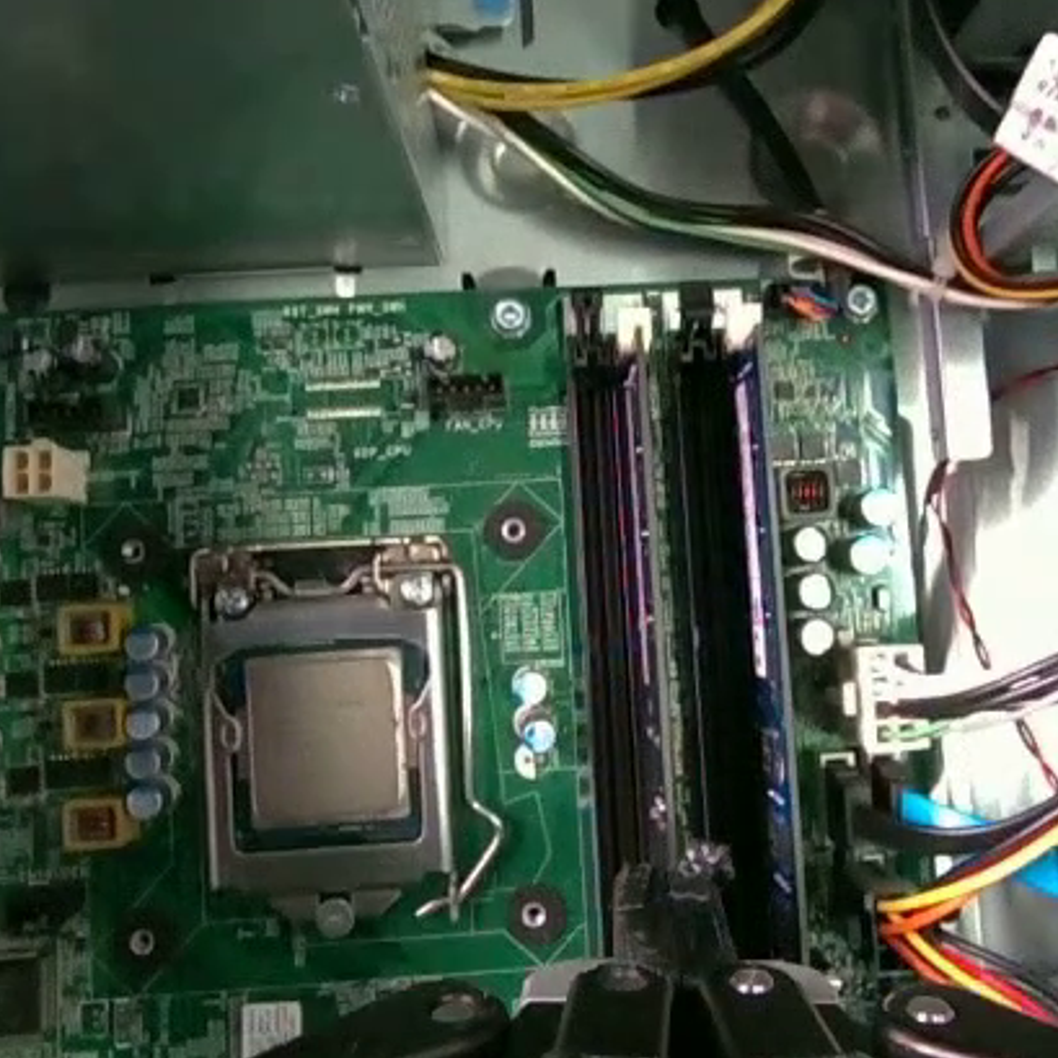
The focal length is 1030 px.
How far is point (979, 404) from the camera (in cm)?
21.8
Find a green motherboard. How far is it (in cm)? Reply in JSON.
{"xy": [203, 660], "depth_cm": 19.7}
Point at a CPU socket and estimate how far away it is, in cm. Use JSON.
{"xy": [329, 647], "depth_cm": 19.8}
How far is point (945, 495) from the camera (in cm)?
22.3
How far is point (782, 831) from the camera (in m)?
0.19
